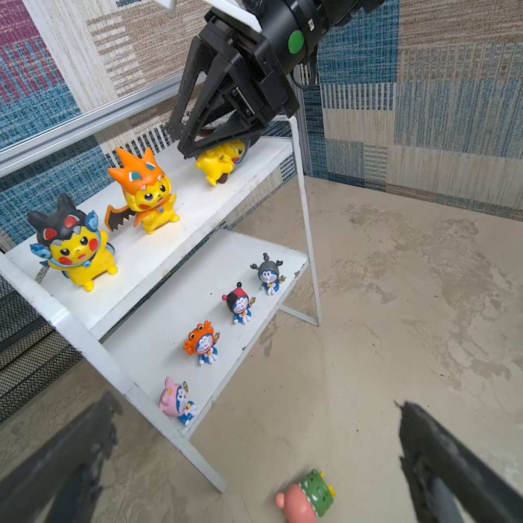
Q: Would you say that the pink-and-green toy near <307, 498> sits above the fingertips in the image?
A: no
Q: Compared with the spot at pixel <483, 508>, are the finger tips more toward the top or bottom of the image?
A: top
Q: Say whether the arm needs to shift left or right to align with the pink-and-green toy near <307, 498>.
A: right
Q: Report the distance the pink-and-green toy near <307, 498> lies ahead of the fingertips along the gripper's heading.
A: 125 millimeters
